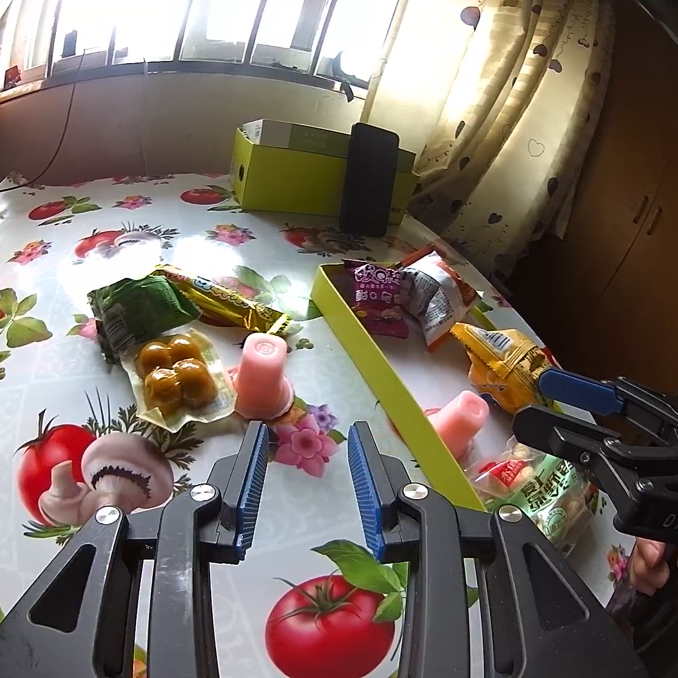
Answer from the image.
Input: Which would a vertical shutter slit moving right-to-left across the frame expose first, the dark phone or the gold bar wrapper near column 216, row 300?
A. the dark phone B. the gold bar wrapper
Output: A. the dark phone
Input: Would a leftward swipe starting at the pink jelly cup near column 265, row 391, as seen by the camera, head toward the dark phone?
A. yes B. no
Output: B. no
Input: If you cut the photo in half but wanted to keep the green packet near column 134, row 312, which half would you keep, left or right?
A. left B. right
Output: A. left
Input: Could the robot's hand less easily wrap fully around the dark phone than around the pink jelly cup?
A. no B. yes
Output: B. yes
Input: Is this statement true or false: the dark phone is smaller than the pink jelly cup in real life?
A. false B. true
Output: A. false
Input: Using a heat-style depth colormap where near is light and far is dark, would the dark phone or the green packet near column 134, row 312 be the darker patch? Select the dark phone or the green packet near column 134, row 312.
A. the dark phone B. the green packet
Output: A. the dark phone
